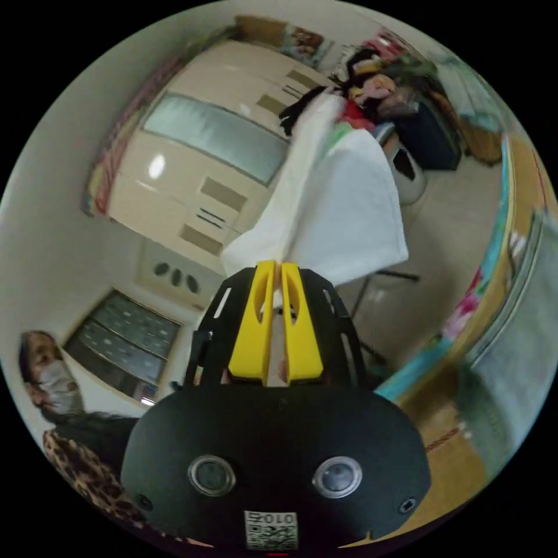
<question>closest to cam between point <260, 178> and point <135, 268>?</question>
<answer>Point <260, 178></answer>
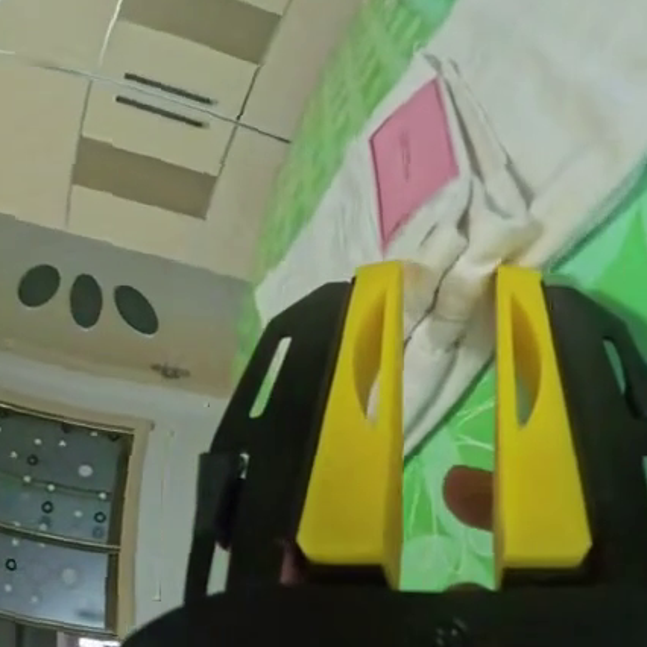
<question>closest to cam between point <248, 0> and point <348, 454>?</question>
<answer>Point <348, 454></answer>
